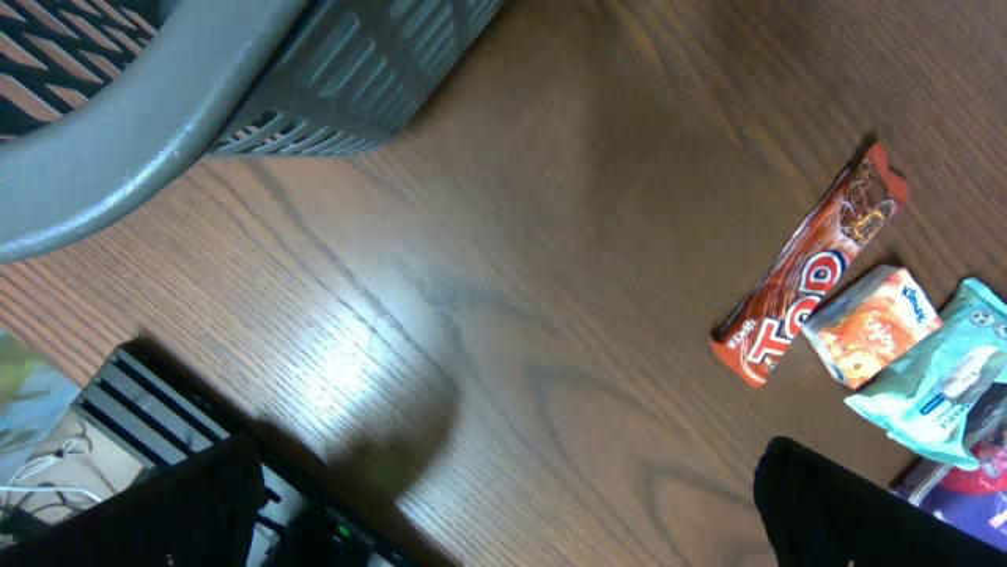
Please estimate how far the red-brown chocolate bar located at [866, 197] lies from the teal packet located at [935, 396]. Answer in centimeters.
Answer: 13.8 centimeters
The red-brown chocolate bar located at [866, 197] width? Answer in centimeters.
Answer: 4.0 centimeters
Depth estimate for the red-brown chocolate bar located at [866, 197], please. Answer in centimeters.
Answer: 33.6 centimeters
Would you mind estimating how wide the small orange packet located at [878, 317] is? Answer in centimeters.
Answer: 5.3 centimeters
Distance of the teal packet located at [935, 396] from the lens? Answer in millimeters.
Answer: 333 millimeters
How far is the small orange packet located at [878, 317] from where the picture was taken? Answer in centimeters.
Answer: 33.3 centimeters
